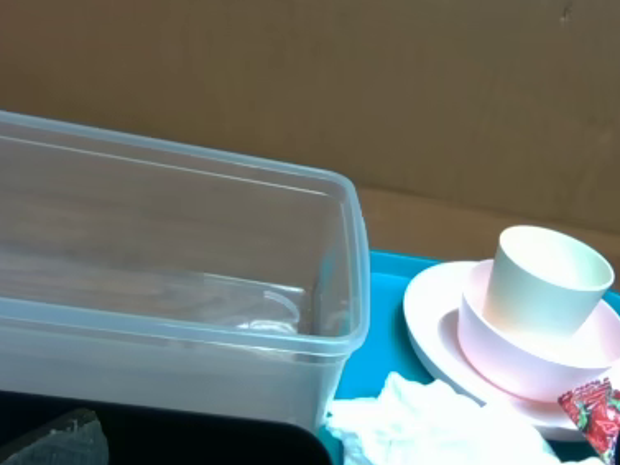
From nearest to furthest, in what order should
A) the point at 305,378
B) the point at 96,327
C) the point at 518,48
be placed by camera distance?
1. the point at 96,327
2. the point at 305,378
3. the point at 518,48

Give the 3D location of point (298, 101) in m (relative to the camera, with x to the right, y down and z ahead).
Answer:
(-0.011, -0.141, 0.585)

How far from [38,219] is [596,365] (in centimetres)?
39.3

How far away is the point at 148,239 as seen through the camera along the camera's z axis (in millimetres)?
408

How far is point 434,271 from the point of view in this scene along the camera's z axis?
1.449ft

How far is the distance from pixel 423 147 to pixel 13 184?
0.397 meters

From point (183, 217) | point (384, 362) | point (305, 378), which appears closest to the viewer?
point (305, 378)

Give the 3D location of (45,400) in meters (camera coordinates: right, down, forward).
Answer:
(-0.115, 0.074, 0.243)

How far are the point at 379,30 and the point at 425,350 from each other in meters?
0.347

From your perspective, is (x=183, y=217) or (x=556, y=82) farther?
(x=556, y=82)

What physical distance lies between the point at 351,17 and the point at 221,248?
284 millimetres

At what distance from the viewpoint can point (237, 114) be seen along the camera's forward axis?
599mm

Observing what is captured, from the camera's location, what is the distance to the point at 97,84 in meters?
0.597

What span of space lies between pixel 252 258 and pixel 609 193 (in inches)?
17.81

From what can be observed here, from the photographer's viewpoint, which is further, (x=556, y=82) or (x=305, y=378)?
(x=556, y=82)

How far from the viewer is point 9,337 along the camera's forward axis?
0.223m

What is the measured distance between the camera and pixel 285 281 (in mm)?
420

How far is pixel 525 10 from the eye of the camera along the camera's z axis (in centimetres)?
52.2

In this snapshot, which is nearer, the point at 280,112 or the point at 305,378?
the point at 305,378

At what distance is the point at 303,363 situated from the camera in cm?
23.3

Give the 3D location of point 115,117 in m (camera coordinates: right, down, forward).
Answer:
(-0.211, -0.126, 0.613)

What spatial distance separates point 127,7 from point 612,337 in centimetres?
53.0

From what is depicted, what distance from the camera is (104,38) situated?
57.4cm
